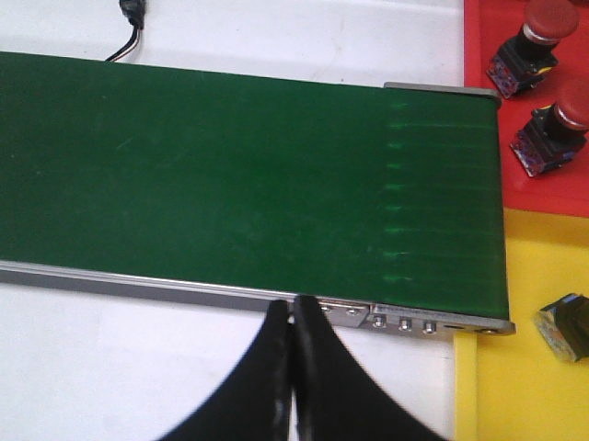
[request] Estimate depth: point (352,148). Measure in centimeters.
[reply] 29
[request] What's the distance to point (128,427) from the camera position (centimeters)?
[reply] 30
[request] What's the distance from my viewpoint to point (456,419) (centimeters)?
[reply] 27
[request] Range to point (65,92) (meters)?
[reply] 0.31
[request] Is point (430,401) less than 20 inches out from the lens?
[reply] yep
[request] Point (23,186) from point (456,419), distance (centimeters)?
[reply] 30
